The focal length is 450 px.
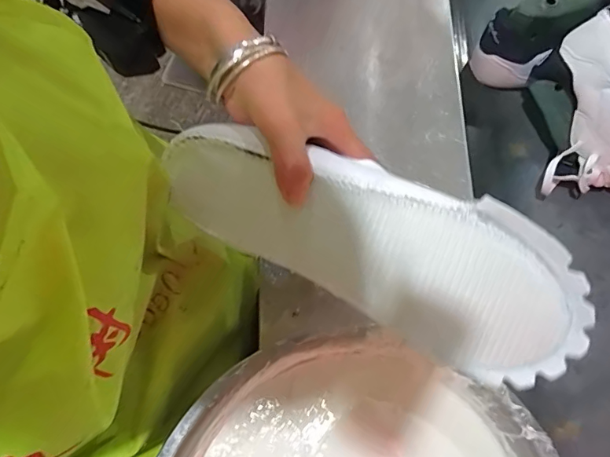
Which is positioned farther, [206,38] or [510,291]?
[206,38]

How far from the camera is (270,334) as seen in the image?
0.47 metres

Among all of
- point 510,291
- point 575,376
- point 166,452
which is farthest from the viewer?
point 575,376

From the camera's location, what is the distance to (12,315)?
0.19 meters

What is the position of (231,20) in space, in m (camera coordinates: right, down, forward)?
(-0.050, -0.144, 0.319)

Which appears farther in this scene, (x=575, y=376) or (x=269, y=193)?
(x=575, y=376)

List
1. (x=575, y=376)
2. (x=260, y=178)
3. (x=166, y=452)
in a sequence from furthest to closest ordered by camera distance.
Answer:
(x=575, y=376), (x=166, y=452), (x=260, y=178)

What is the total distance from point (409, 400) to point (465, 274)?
17.2 centimetres

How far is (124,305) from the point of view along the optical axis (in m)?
0.27

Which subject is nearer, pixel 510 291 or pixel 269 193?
pixel 510 291

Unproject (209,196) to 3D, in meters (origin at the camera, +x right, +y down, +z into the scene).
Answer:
(-0.065, -0.022, 0.320)

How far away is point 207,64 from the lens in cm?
32.9

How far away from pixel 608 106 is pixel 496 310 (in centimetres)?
32.6

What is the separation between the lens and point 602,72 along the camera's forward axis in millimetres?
447

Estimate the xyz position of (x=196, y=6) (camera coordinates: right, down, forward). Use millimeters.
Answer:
(-75, -156, 326)

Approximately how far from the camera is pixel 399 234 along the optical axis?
0.937 ft

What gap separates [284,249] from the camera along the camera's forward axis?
315 millimetres

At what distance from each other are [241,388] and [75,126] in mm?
239

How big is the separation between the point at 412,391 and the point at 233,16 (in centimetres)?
33.7

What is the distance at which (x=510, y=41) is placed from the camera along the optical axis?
52.0cm

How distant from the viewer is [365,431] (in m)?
0.40

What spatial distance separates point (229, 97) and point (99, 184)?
0.12 metres

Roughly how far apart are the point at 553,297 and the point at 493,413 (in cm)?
14.6
